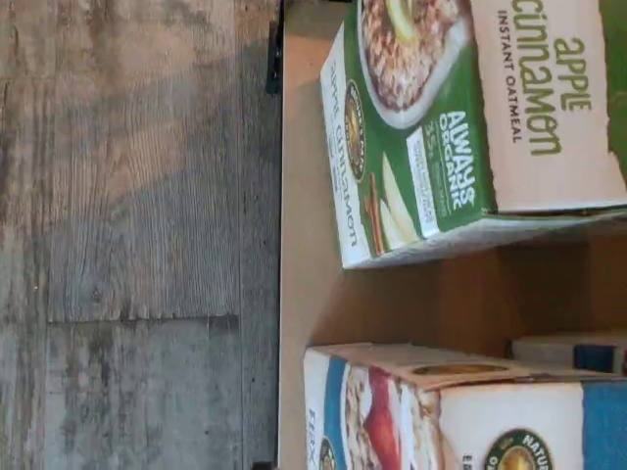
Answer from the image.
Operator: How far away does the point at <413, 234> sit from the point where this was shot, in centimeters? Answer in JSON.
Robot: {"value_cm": 22.3}
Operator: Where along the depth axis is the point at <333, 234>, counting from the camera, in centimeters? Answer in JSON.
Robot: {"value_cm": 36.5}
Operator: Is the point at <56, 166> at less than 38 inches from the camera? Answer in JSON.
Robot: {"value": true}
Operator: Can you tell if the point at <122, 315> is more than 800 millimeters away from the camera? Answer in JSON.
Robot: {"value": false}
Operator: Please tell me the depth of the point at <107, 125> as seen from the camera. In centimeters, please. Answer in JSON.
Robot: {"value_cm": 43.6}
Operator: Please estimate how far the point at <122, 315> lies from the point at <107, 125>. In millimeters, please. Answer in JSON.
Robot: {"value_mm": 140}
